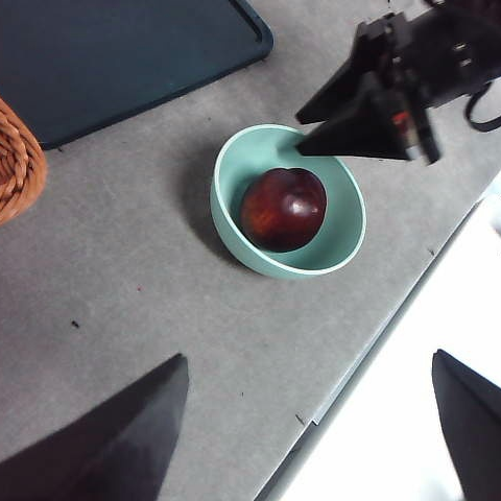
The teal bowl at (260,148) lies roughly 10.7 inches from the fingertips.
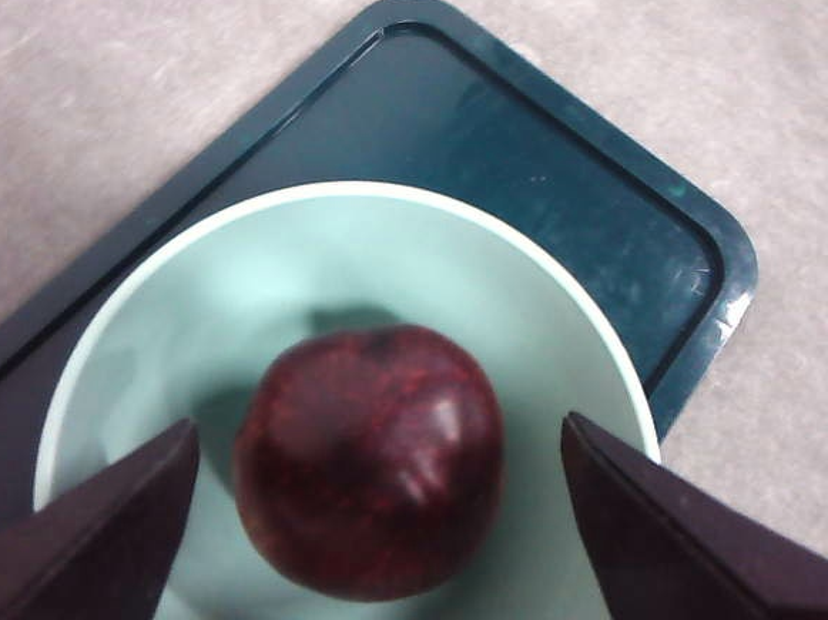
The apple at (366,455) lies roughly 0.3 inches from the fingertips.
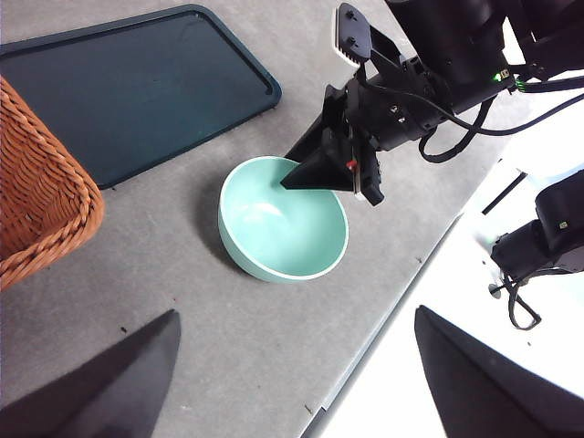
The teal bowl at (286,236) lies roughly 11.2 inches from the fingertips.
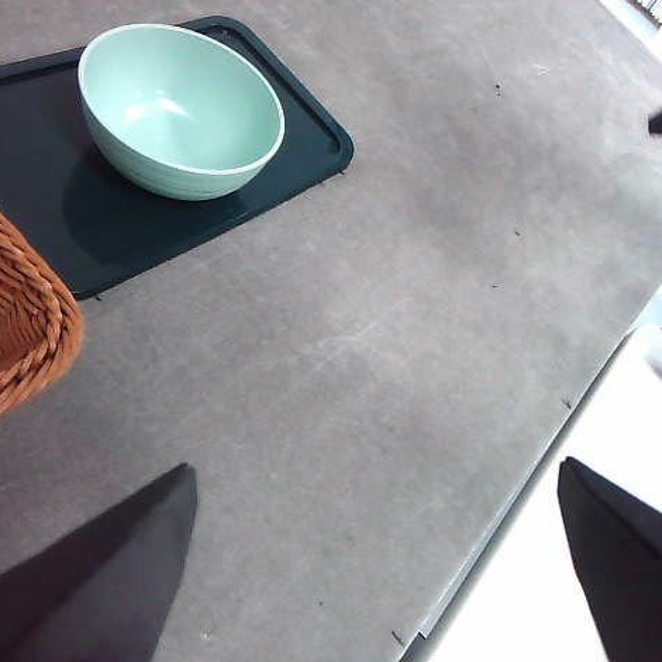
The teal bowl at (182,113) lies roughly 15.7 inches from the fingertips.
